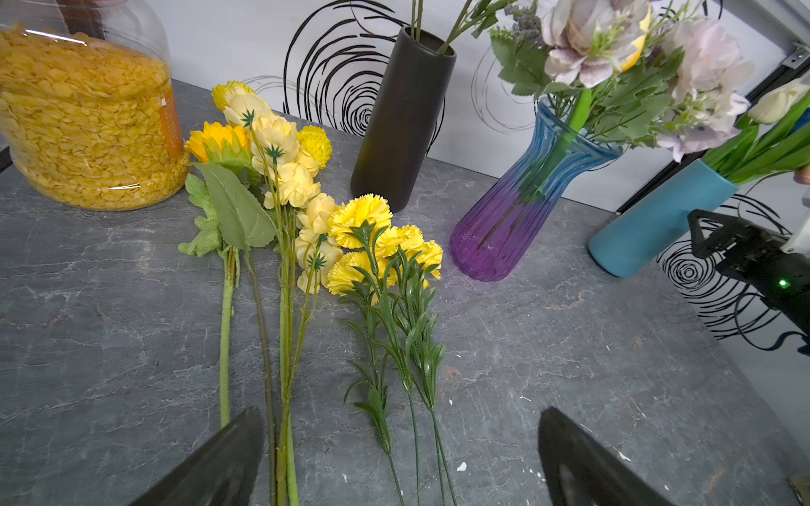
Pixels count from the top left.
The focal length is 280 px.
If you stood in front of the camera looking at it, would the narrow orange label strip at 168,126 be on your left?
no

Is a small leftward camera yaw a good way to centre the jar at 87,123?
yes

